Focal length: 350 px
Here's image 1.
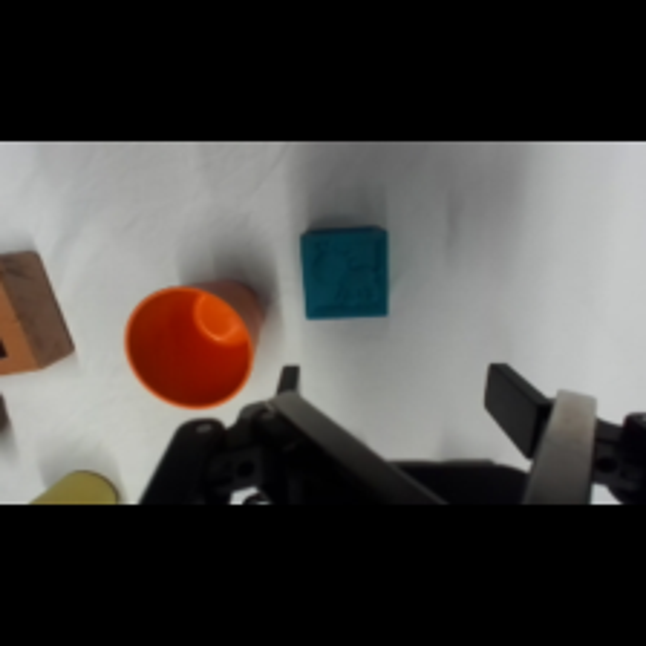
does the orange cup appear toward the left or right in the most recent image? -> left
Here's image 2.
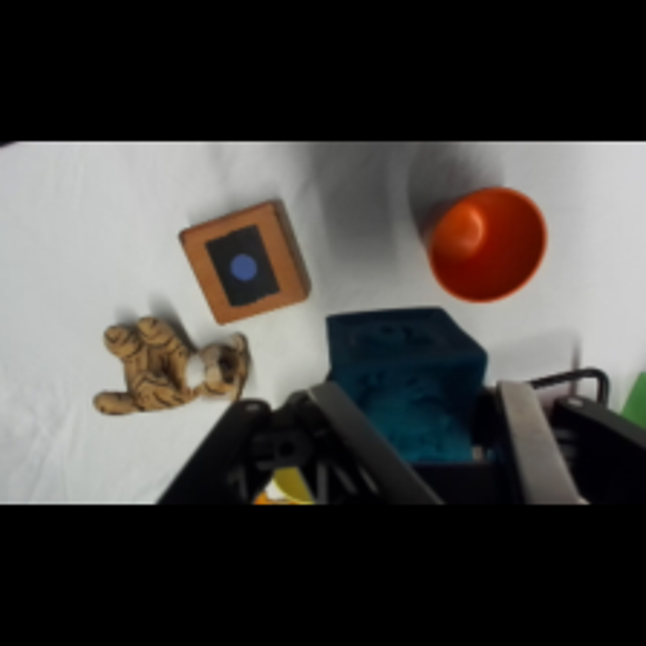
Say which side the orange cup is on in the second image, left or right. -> right
